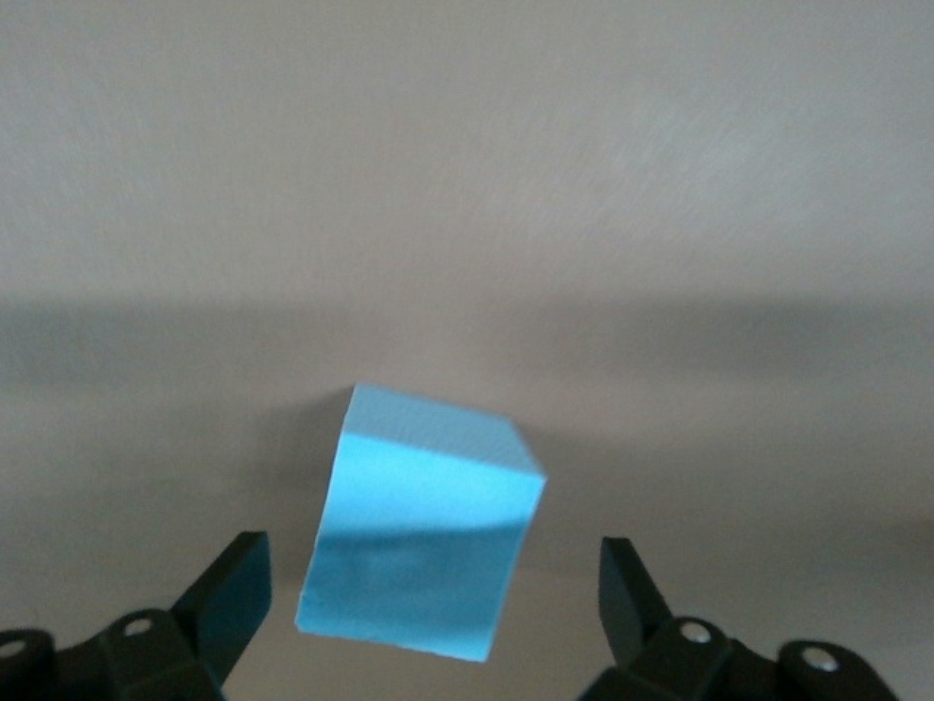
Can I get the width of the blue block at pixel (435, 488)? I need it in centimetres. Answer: 5 centimetres
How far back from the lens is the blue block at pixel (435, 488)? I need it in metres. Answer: 0.15 metres
